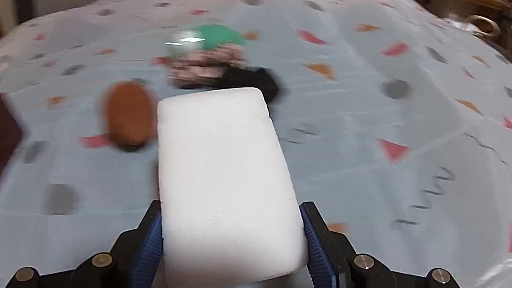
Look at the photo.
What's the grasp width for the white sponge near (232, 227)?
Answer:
Around 5.5 centimeters.
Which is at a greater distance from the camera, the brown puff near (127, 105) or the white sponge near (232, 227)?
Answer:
The brown puff.
